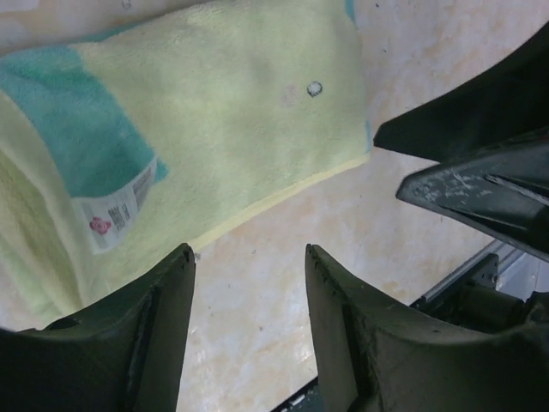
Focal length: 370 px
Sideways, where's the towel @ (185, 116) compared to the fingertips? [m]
About 0.036 m left, I think.
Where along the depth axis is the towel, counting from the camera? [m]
Estimated at 0.207 m.
